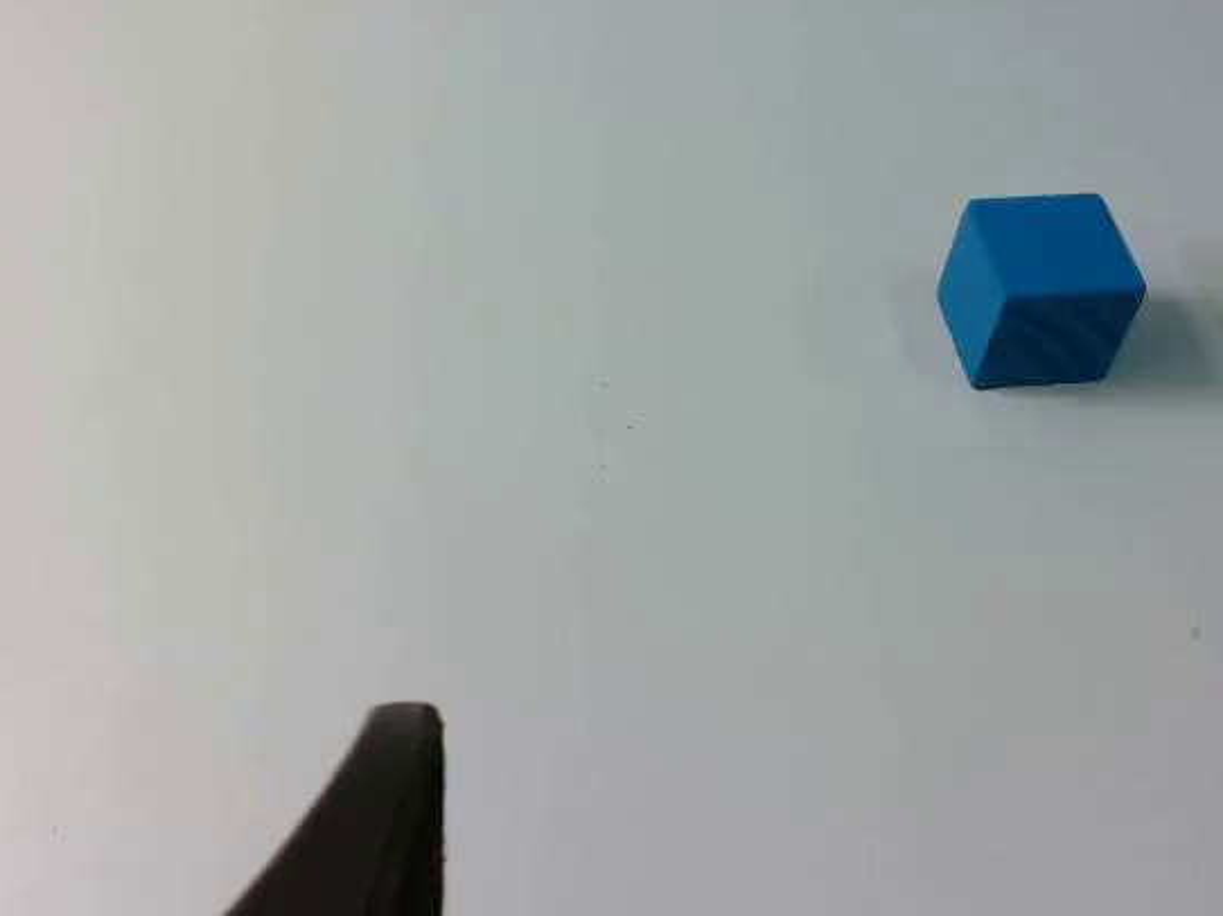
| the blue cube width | 78 mm |
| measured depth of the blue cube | 482 mm |
